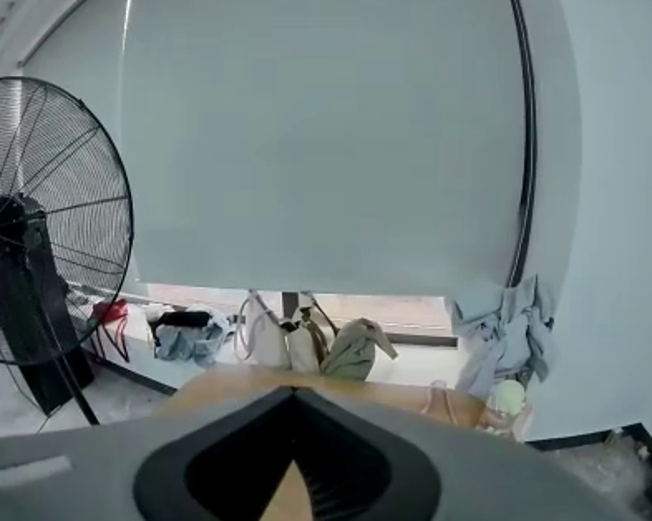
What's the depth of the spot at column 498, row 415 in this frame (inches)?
Roughly 18.6 inches
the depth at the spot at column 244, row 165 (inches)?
Roughly 36.1 inches
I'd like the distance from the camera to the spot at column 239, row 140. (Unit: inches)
Roughly 35.1 inches
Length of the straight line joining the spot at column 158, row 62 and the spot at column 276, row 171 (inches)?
Roughly 32.0 inches
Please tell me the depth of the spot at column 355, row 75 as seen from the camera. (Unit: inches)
Roughly 30.6 inches
